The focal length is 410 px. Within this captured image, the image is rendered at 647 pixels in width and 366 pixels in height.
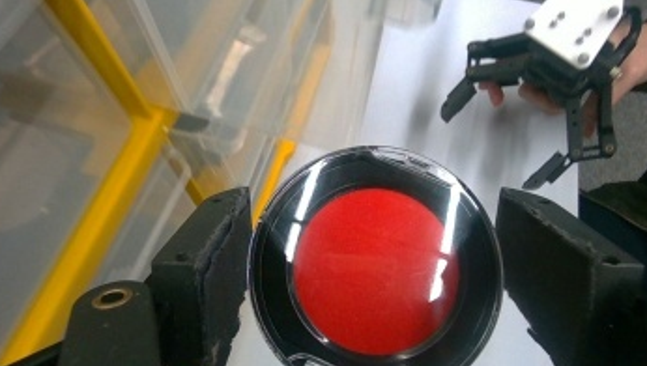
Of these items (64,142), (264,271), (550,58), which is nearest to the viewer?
(264,271)

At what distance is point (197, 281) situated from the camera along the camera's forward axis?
0.214 ft

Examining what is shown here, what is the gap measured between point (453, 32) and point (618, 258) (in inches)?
18.53

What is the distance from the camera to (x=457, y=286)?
84mm

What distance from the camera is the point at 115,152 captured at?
0.152m

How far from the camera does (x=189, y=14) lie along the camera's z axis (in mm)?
137

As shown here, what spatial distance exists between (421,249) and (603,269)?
0.033 metres

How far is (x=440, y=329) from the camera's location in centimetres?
8.2

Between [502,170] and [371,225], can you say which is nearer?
[371,225]

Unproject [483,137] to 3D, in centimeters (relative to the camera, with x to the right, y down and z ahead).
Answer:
(16.7, -4.8, 41.8)

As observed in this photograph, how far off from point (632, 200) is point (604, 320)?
54.7 cm

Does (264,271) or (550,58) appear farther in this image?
(550,58)

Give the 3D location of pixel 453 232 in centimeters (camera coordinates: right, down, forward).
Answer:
(2.8, 1.1, 8.7)

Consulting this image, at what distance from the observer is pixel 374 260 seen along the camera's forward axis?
0.282ft

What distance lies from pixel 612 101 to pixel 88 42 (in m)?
0.342

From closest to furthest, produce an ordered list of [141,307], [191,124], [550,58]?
[141,307] → [191,124] → [550,58]

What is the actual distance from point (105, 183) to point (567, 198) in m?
0.396

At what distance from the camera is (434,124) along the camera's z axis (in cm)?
42.5

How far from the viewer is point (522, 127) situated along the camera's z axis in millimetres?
423

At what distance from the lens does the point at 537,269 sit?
78 mm

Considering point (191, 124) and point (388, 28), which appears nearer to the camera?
point (191, 124)

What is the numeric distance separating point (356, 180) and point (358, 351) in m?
0.036

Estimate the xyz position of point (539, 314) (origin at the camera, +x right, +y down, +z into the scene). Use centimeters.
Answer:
(4.2, 2.6, 7.6)
